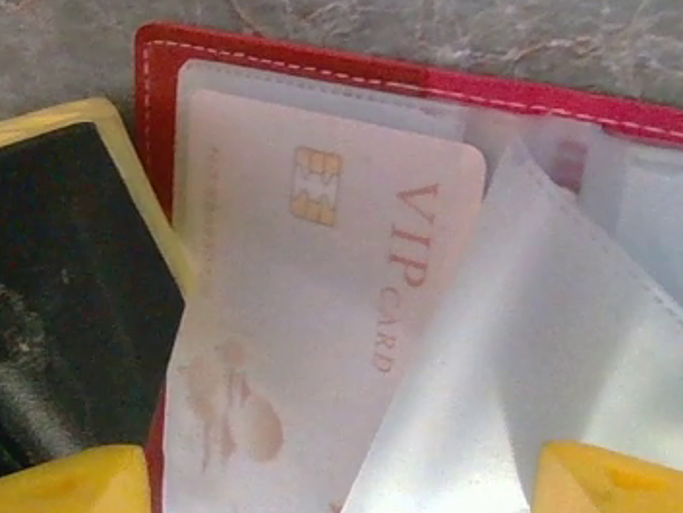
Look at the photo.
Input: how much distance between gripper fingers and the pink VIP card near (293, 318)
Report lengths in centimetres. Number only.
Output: 3.8
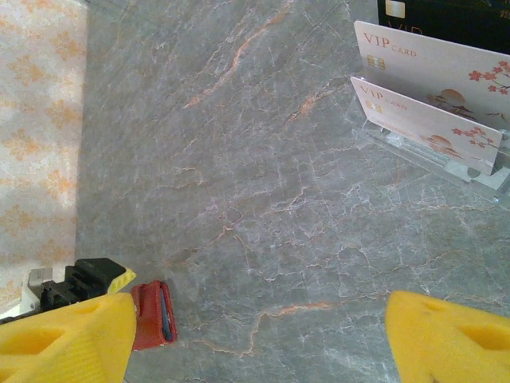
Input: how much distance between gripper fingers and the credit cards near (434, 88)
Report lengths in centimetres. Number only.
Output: 14.9
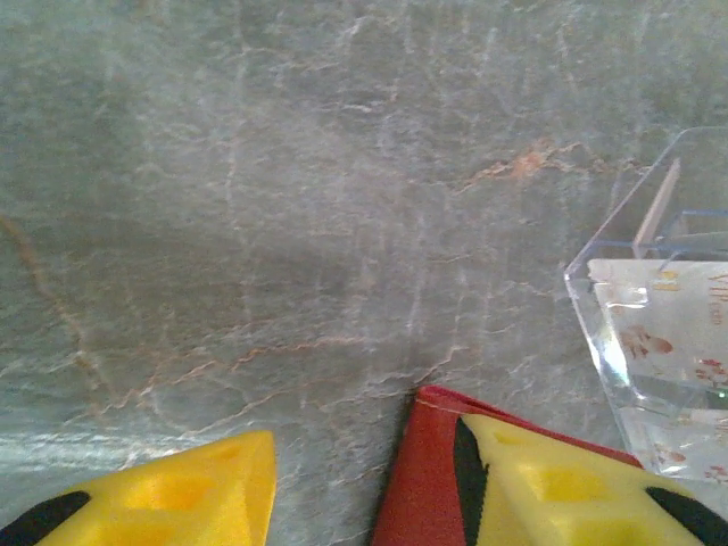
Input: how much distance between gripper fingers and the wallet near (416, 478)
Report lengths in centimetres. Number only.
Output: 6.7
